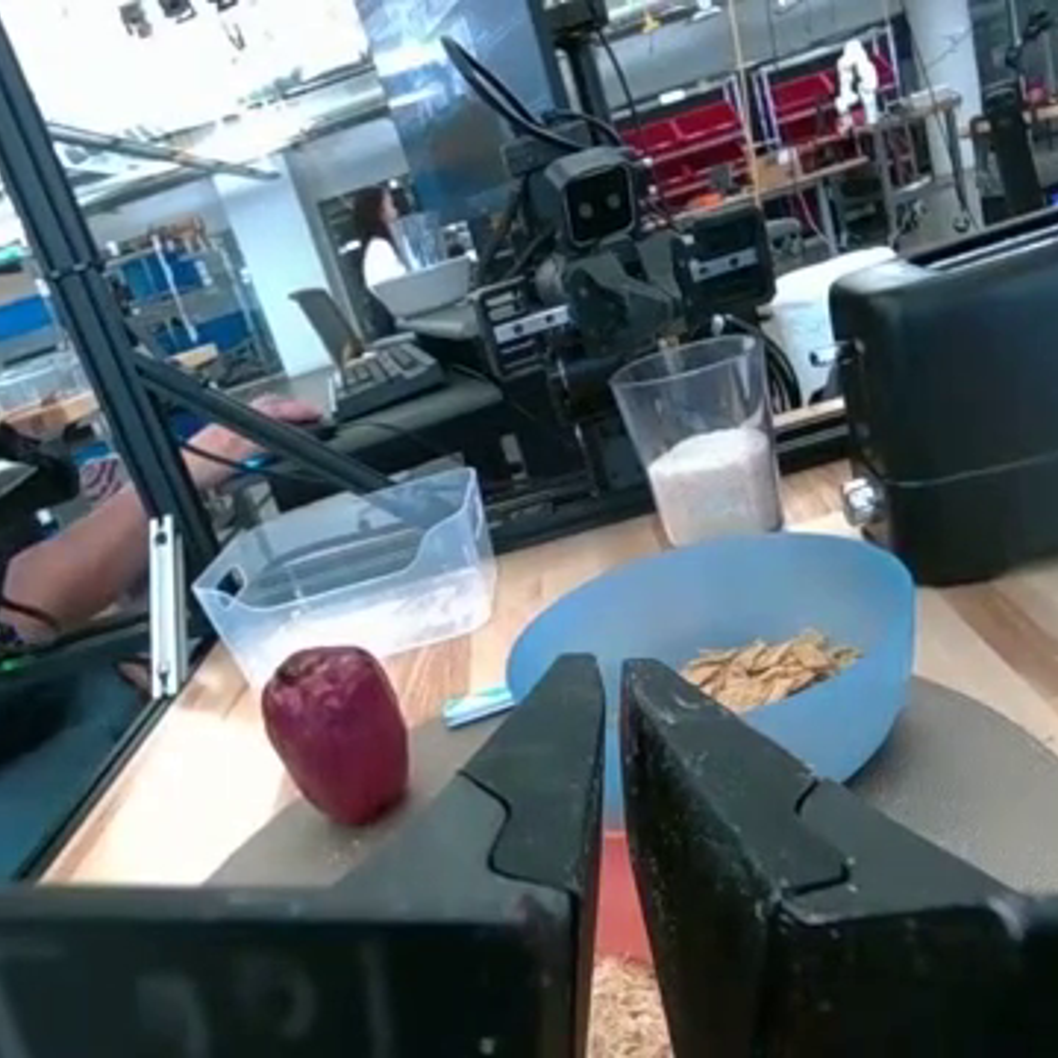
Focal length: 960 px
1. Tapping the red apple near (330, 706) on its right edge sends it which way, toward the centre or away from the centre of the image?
away from the centre
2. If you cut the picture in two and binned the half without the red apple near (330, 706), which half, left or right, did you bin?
right
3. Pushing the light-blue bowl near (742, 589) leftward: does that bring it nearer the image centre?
yes
